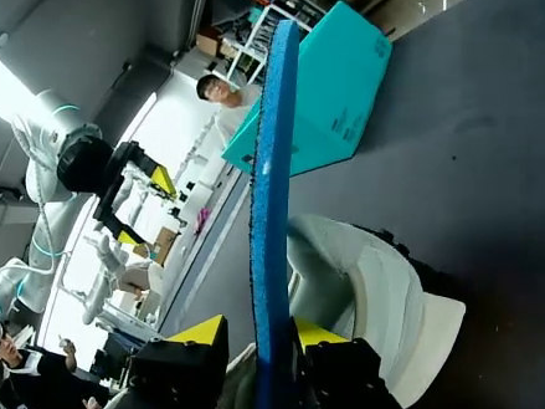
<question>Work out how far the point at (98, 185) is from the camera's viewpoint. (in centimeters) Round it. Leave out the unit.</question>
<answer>33</answer>
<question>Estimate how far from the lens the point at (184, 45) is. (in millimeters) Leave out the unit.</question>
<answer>4379</answer>
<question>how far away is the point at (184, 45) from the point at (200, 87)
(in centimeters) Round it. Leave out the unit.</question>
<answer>371</answer>
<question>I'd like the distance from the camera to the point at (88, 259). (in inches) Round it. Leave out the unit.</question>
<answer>150</answer>
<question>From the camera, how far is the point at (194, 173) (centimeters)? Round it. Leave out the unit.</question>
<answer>402</answer>
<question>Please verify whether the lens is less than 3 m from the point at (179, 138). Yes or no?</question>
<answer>No</answer>
